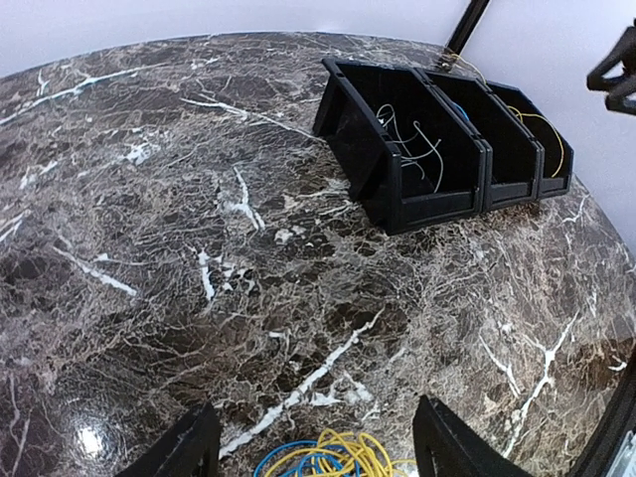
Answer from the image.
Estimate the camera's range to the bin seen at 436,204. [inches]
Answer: 11.1 inches
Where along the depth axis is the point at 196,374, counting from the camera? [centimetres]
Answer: 20.0 centimetres
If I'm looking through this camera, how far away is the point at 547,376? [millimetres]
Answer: 260 millimetres
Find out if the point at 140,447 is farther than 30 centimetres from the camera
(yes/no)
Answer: No
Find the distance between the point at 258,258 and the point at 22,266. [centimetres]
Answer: 19.4 centimetres
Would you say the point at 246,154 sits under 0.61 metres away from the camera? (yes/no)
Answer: Yes
